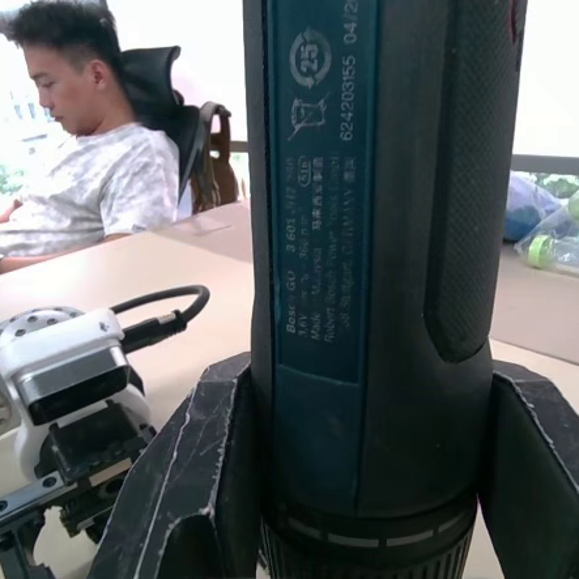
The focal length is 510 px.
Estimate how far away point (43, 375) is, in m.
0.20
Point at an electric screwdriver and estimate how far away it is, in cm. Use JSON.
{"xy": [383, 101], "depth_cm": 5.8}
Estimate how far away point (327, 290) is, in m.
0.07
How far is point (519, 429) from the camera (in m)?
0.07
